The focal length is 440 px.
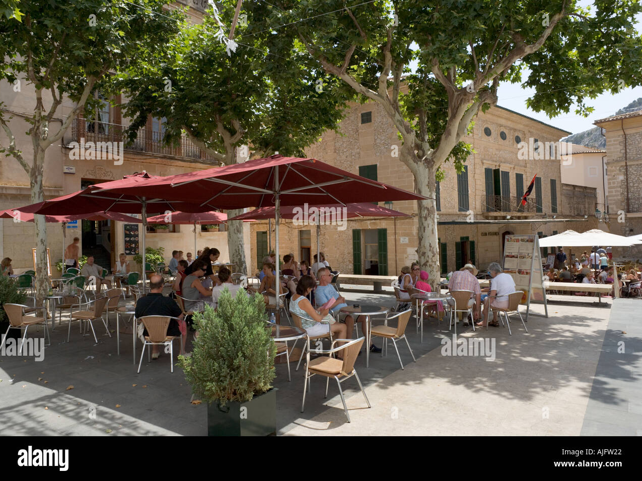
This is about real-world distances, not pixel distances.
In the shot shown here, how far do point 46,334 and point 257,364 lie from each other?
5.99 metres

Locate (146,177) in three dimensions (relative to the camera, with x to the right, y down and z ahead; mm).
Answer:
(-2928, -1053, 7359)

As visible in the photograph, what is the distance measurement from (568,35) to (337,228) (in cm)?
1401

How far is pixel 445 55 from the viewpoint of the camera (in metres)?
8.40

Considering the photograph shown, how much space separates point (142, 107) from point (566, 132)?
2892 centimetres

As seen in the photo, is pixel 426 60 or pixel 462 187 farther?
pixel 462 187

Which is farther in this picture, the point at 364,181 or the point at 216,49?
the point at 216,49

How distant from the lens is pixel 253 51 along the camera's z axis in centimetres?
1202

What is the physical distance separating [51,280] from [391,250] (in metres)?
13.6

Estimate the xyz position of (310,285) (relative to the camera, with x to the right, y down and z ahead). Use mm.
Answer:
(-136, 578, 5621)

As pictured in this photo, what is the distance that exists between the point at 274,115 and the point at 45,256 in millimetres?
7328

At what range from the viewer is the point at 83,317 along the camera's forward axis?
7.02 metres

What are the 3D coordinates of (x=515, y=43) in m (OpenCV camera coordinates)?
(4.34, -4.40, 9.80)

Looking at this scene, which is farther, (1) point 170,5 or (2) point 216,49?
(1) point 170,5

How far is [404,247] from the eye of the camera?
19.9 m

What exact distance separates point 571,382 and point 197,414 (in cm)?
433

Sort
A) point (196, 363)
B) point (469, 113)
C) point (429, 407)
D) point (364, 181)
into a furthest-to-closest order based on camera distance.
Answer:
point (469, 113) → point (364, 181) → point (429, 407) → point (196, 363)

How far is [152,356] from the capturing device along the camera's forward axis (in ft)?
21.0

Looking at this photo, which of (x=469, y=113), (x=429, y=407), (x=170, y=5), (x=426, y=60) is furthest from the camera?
(x=170, y=5)

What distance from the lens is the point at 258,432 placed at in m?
3.65

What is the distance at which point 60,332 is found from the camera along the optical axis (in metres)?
8.37

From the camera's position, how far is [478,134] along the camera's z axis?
75.1 feet

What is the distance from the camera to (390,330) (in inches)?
235
